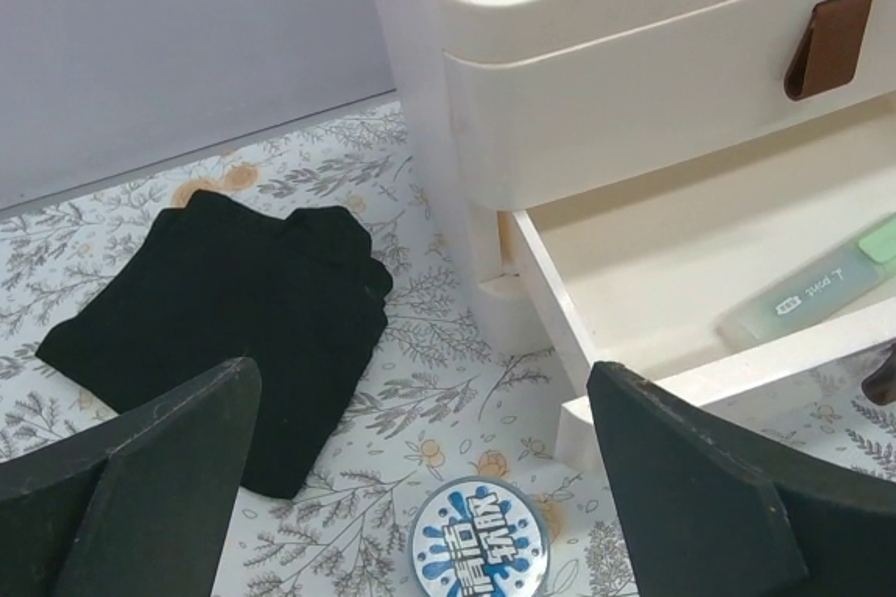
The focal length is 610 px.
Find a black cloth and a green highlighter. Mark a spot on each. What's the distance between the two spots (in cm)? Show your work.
Black cloth: pixel (225, 282), depth ≈ 42.4 cm
Green highlighter: pixel (885, 248), depth ≈ 27.9 cm
Difference across the image ≈ 35.3 cm
Depth difference = 42.4 − 27.9 = 14.5 cm
Straight-line distance = √(difference across the image² + depth difference²) = √(35.3² + 14.5²) = 38.2 cm
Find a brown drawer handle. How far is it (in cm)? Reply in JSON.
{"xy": [826, 53], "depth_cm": 21.5}
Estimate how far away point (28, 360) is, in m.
0.441
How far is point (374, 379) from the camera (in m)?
0.396
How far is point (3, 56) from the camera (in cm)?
44.0
